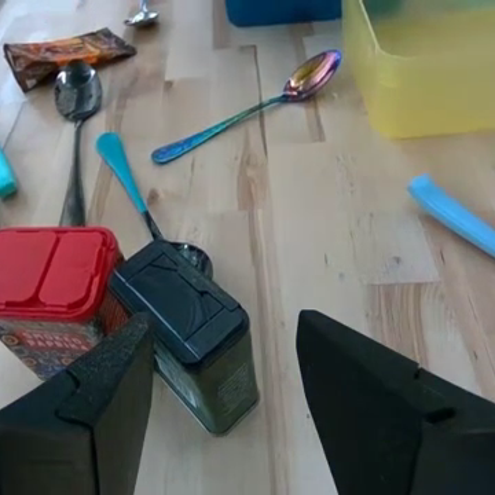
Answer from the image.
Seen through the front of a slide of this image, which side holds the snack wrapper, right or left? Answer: left
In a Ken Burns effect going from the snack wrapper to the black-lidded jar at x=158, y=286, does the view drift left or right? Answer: right
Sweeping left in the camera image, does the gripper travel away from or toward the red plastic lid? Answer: toward
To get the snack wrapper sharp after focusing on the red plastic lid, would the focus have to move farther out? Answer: yes
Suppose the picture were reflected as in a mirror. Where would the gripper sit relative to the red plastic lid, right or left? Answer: left
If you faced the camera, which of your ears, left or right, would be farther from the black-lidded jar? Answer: left
